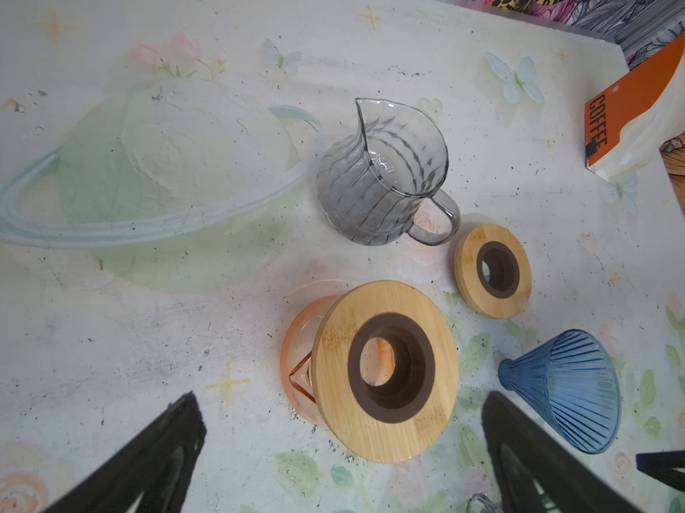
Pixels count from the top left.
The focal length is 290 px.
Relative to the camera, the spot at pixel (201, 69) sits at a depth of 28 cm.
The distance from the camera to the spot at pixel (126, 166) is 25 cm.
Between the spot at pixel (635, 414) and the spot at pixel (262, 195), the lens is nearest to the spot at pixel (262, 195).
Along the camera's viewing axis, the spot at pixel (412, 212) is 26 cm out.
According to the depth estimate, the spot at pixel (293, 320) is 27 cm from the camera.
